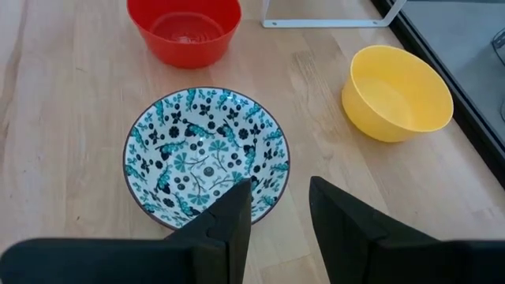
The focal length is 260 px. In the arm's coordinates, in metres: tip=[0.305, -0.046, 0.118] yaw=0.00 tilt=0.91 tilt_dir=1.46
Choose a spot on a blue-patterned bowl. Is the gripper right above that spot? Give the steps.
Blue-patterned bowl: pixel (207, 158)
Going straight down, the gripper lands at: (244, 242)
Error right in the picture ≈ -0.038 m
Error up in the picture ≈ 0.069 m
Picture right, in the arm's axes = (cos(yaw), sin(yaw)) = (cos(0.00), sin(0.00)) = (1.000, 0.000)
Picture up, in the arm's axes = (-sin(yaw), cos(yaw)) = (0.000, 1.000)
Move = error right * picture right + error up * picture up = -0.038 * (1.000, 0.000) + 0.069 * (0.000, 1.000) = (-0.038, 0.069) m
New position = tip + move = (0.305, -0.046) + (-0.038, 0.069) = (0.267, 0.023) m
Distance to move = sqrt((-0.038)^2 + 0.069^2) = 0.079 m
Lined up (within 0.02 m)? 0.079 >= 0.02, so no
